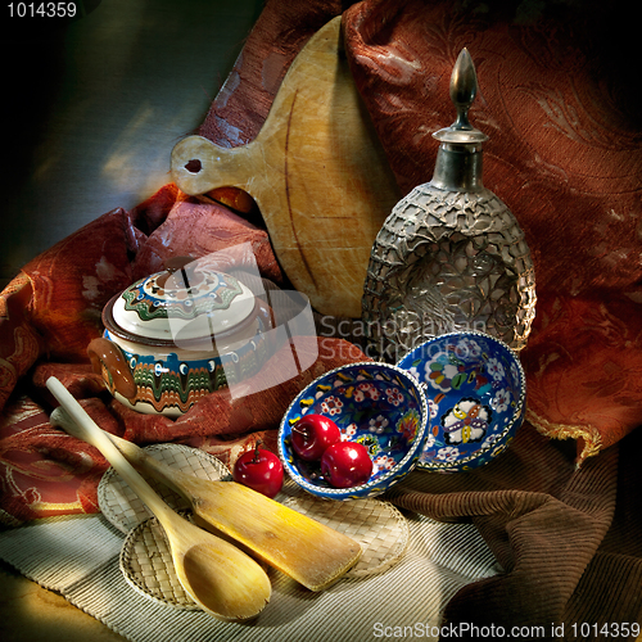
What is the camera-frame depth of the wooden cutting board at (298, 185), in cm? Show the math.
Edge pixels: (198, 135), (344, 316)
Physical size parallel to the image plane: about 29.3 cm
Size in pixels = sqrt((344 - 198)^2 + (316 - 135)^2) = 233 px
Focal length: about 610 px
Distance from the camera = focal length * physical size / size in pixels = 610 * 29.3 / 233 = 76.7 cm
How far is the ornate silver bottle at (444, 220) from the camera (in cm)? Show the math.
Edge pixels: (464, 48), (487, 333)
Physical size parallel to the image plane: about 28.5 cm
Size in pixels = sqrt((487 - 464)^2 + (333 - 48)^2) = 286 px
Distance from the camera = focal length * physical size / size in pixels = 610 * 28.5 / 286 = 60.8 cm
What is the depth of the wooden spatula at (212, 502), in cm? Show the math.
Edge pixels: (51, 422), (347, 571)
Physical size parallel to the image plane: about 26.5 cm
Size in pixels = sqrt((347 - 51)^2 + (571 - 422)^2) = 331 px
Distance from the camera = focal length * physical size / size in pixels = 610 * 26.5 / 331 = 48.8 cm
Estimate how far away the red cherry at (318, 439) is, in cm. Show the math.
Edge pixels: (291, 437), (340, 437)
Physical size parallel to the image plane: about 4.5 cm
Size in pixels = 340 - 291 = 49 px
Distance from the camera = focal length * physical size / size in pixels = 610 * 4.5 / 49 = 56.0 cm
